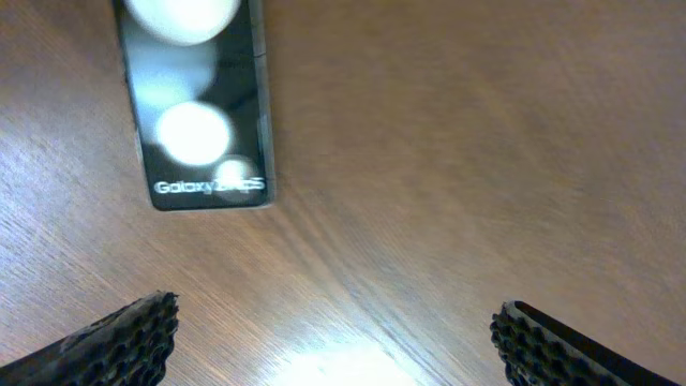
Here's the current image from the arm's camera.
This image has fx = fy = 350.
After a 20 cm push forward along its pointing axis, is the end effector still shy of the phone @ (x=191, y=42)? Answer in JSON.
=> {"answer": false}
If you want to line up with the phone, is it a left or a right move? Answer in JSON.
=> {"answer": "left"}
